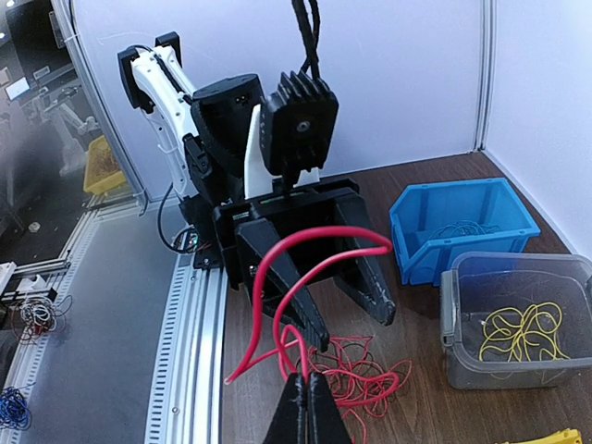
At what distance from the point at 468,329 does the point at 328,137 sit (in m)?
0.421

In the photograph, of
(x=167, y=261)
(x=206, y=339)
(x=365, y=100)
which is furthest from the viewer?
(x=365, y=100)

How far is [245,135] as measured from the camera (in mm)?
237

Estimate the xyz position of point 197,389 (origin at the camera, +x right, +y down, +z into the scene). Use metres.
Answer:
(-0.164, 0.270, 0.431)

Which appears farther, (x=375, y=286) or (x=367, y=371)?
(x=367, y=371)

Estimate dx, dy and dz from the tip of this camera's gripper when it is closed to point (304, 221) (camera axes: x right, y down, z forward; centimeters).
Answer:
(0.1, -5.3, 10.4)

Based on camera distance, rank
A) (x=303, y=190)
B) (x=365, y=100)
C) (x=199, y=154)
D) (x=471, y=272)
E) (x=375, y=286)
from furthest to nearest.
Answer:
(x=365, y=100) → (x=471, y=272) → (x=199, y=154) → (x=303, y=190) → (x=375, y=286)

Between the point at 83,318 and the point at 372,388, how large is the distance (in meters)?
0.615

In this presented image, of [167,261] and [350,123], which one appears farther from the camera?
[350,123]

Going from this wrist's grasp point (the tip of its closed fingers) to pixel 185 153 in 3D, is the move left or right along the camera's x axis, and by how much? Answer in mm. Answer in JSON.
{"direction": "left", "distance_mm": 121}

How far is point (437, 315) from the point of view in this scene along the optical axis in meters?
0.464

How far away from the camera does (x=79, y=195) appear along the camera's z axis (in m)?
1.024

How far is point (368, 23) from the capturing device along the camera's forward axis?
0.611 m

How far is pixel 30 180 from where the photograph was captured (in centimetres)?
117.2

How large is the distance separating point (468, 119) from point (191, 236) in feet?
2.673

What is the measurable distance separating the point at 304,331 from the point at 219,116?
167mm

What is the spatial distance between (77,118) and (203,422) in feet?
4.214

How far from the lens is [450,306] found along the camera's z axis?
1.074 feet

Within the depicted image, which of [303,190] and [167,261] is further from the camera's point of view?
[167,261]

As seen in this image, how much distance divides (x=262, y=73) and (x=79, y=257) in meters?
0.702

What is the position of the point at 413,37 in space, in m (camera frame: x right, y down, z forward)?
(0.270, -0.438, 0.634)

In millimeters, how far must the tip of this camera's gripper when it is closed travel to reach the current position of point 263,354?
413

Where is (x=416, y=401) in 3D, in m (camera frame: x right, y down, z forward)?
(0.162, 0.254, 0.368)

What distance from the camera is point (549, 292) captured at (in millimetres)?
372

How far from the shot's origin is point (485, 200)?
54.3cm

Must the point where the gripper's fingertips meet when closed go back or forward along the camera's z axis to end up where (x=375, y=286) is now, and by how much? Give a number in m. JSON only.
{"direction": "forward", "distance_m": 0.068}

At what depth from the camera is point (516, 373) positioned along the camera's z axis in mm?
291
